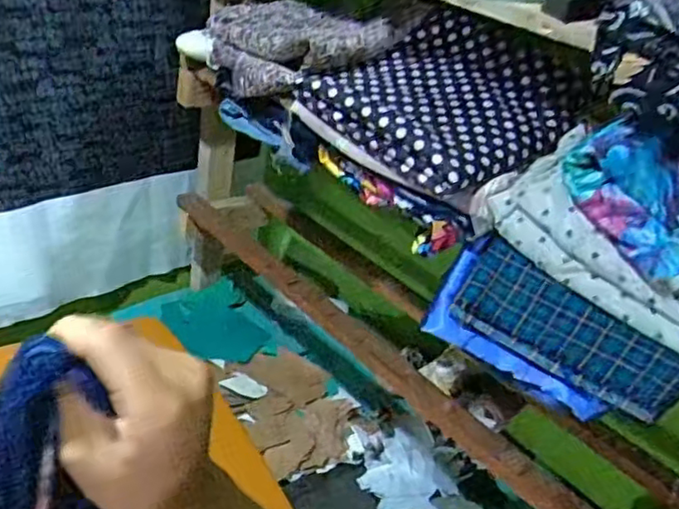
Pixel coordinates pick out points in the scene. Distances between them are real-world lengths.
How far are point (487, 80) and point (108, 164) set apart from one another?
65.0cm

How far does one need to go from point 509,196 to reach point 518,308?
0.111 metres

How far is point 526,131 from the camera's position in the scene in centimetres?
74.1

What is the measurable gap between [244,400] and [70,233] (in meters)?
0.445

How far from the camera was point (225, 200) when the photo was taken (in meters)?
1.228

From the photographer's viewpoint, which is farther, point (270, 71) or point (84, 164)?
point (84, 164)

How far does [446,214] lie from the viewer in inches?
27.62

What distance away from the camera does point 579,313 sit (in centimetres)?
65.9

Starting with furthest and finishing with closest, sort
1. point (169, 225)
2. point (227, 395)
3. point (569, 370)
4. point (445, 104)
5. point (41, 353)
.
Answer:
1. point (169, 225)
2. point (227, 395)
3. point (445, 104)
4. point (569, 370)
5. point (41, 353)

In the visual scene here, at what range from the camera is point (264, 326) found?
128.8 centimetres

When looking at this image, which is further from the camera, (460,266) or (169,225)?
(169,225)

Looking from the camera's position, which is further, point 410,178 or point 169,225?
point 169,225

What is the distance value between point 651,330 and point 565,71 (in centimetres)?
29.9

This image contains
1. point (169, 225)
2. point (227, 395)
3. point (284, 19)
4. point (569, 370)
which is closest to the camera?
point (569, 370)

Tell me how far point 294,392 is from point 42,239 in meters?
0.533

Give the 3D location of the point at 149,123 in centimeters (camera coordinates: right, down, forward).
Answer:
(-33.8, -23.0, 111.7)

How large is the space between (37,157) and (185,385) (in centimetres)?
88.9

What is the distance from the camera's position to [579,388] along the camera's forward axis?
642 mm

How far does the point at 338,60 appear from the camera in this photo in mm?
758

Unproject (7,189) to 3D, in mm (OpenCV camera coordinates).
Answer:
(-547, -110, 993)

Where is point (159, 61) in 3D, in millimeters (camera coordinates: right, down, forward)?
(-304, -322, 1070)

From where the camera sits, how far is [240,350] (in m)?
1.226

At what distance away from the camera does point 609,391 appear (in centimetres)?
63.2
